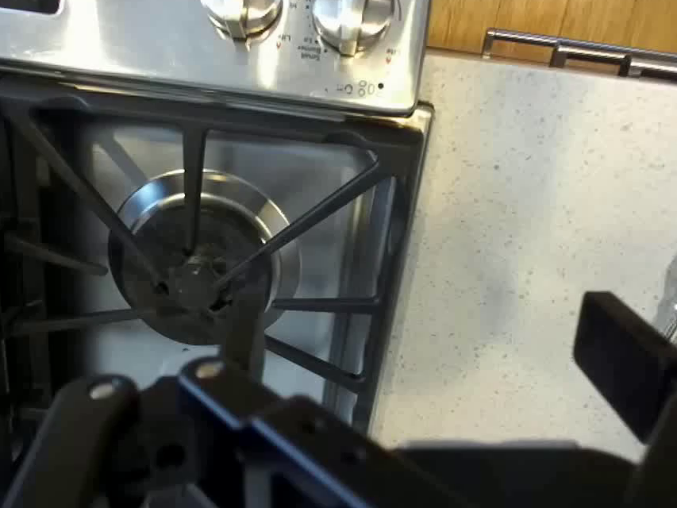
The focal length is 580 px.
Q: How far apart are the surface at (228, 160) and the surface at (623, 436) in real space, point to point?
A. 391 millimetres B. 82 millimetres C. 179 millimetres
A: A.
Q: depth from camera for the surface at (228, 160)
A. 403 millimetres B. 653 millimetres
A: A.
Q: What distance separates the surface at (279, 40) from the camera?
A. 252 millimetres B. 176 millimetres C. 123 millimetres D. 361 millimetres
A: D.
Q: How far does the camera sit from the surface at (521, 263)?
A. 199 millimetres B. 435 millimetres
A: B.
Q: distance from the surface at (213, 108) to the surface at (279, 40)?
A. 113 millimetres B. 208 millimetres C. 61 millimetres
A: C.
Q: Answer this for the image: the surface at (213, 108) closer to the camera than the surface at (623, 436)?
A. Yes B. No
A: A.
